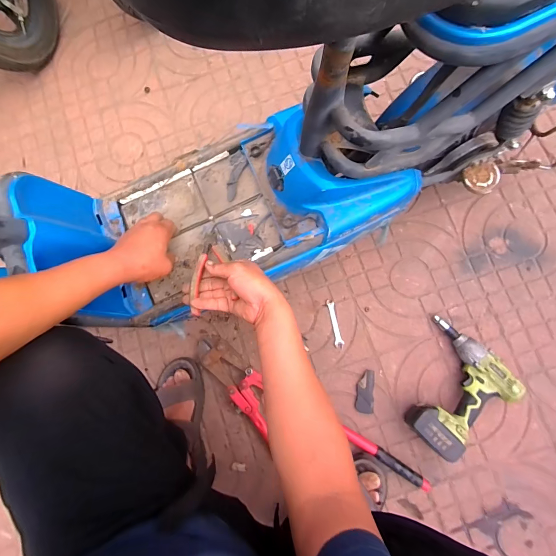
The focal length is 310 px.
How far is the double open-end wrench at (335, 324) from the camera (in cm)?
75.2
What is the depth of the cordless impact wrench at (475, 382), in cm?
68.0
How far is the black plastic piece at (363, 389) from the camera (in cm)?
71.5
